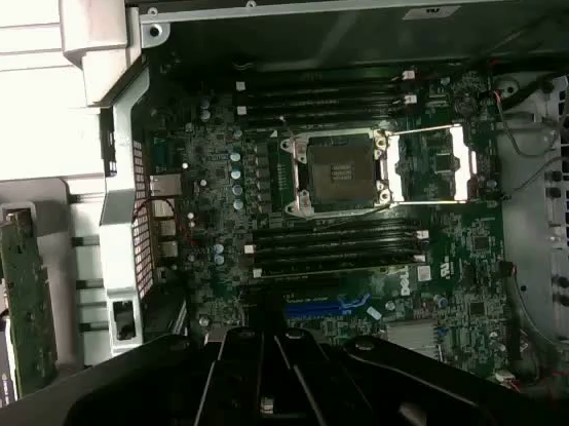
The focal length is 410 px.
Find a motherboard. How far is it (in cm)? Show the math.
Location: (323, 190)
Edges: (159, 233), (501, 219)
Apparent size = sqrt((501 - 159)**2 + (233 - 219)**2) = 342 px
Physical size ~ 30.2 cm
Distance = focal length * physical size / apparent size = 410 * 30.2 / 342 = 36.2 cm
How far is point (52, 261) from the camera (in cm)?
36.6
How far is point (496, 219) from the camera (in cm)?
35.9
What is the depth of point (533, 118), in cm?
37.3
